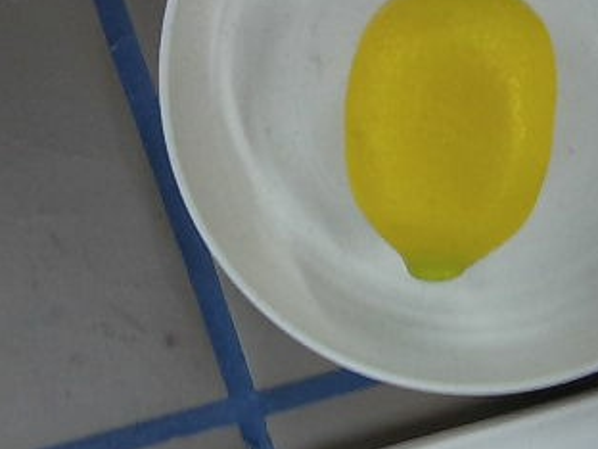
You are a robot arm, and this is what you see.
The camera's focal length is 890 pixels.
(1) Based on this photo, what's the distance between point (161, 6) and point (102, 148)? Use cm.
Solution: 5.3 cm.
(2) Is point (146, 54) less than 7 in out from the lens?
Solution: No.
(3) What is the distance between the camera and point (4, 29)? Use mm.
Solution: 303 mm.
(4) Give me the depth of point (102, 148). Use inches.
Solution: 12.2 in.
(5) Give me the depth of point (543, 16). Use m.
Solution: 0.280 m.
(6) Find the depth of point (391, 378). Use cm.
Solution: 29.2 cm.
